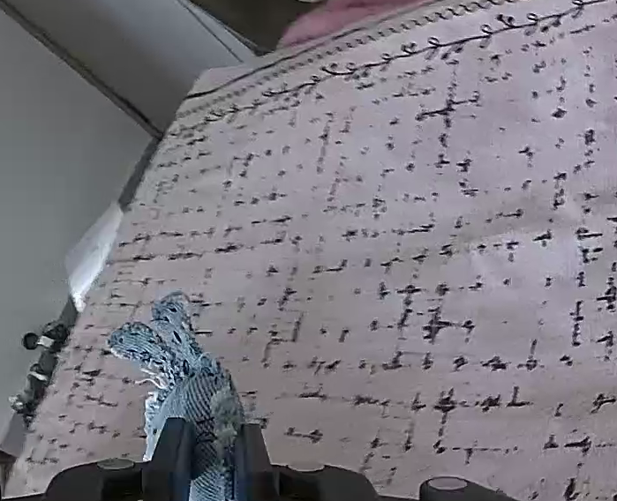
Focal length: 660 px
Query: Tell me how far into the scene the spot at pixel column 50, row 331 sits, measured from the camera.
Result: 1339 mm, roughly.
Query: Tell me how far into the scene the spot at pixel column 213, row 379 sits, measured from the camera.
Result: 149 mm, roughly.
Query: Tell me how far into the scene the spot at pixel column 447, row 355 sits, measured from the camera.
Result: 319 mm, roughly.
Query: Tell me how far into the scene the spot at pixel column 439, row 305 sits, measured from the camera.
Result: 337 mm, roughly.
